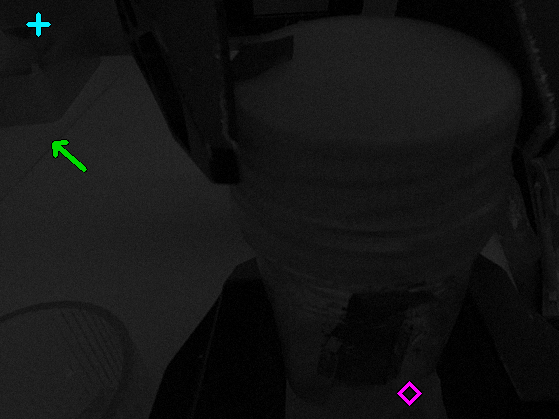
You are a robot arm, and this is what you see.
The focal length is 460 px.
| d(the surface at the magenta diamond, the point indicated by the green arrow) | 48.4 cm. |
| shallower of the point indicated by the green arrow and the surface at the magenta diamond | The surface at the magenta diamond. |
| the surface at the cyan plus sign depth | 61.3 cm. |
